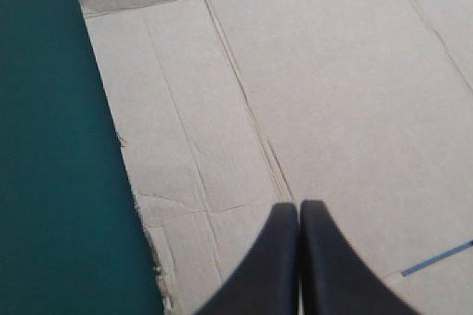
Question: Is the gripper to the left of the box located at (373, 101) in the image?
Answer: Yes.

Question: In the direction the gripper is pointing, how far off is the box located at (373, 101)? Tell me briefly.
Answer: Something like 25 centimeters.

